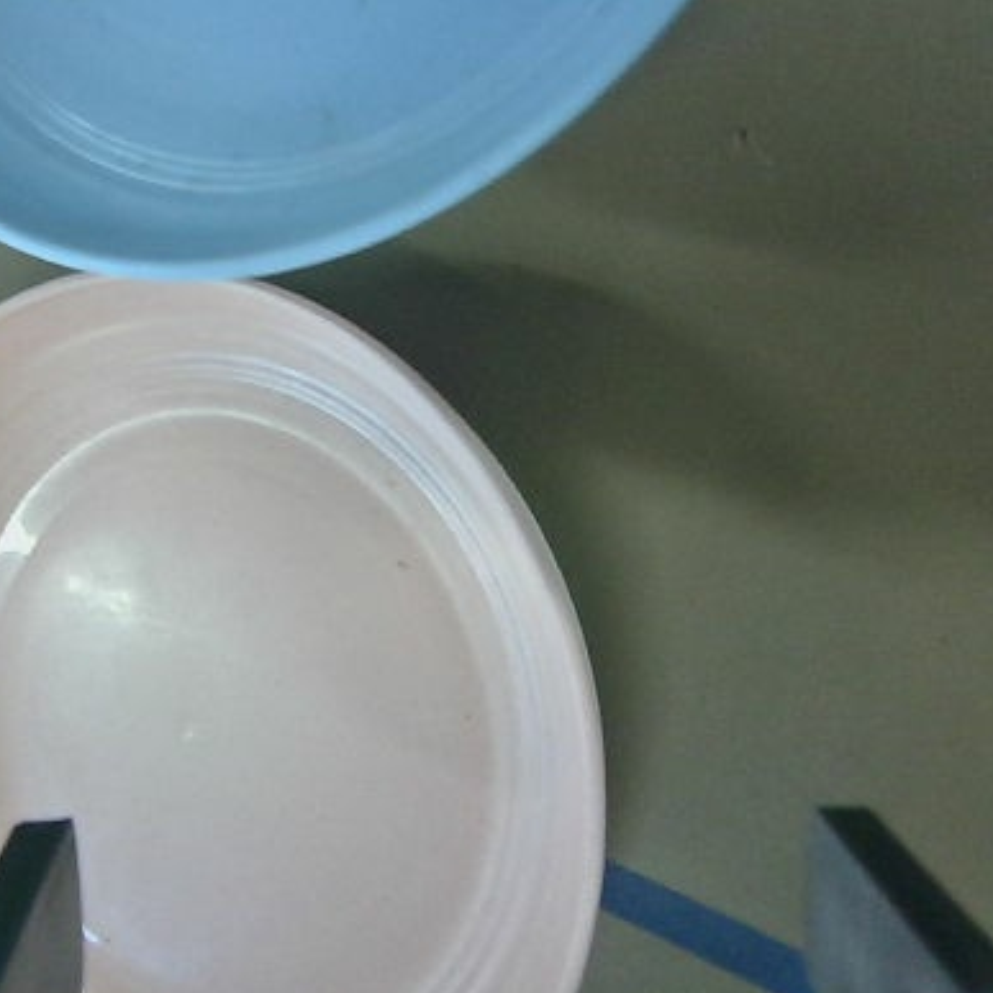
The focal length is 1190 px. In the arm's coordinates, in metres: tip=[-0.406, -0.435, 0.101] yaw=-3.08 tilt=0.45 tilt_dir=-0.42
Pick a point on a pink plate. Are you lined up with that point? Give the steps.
Pink plate: pixel (211, 691)
Spot straight below the gripper: (581, 726)
Error right in the picture: about -0.092 m
Error up in the picture: about 0.002 m
Picture right, in the arm's axes = (cos(yaw), sin(yaw)) = (cos(-3.08), sin(-3.08)) = (-0.998, -0.062)
Picture up, in the arm's axes = (-sin(yaw), cos(yaw)) = (0.062, -0.998)
Move = error right * picture right + error up * picture up = -0.092 * (-0.998, -0.062) + 0.002 * (0.062, -0.998) = (0.092, 0.004) m
New position = tip + move = (-0.406, -0.435) + (0.092, 0.004) = (-0.314, -0.431) m
Length of the move = sqrt(0.092^2 + 0.004^2) = 0.092 m
Lined up (within 0.02 m)? 0.092 >= 0.02, so no
